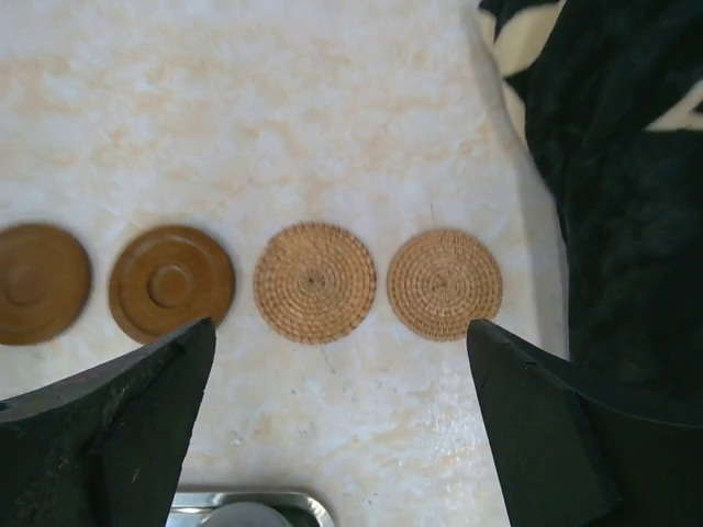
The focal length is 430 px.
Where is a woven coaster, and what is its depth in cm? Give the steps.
Position in the image: (315, 273)
Opposite edges: (254, 283), (376, 283)
Size in pixels = 376 - 254 = 122 px
Actual size ≈ 10.7 cm
Distance from the camera = focal length * actual size / size in pixels = 430 * 10.7 / 122 = 37.7 cm
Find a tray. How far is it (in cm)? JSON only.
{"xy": [191, 507], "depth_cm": 34.4}
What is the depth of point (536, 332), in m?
0.371
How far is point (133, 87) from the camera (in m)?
0.416
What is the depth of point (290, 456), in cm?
35.5
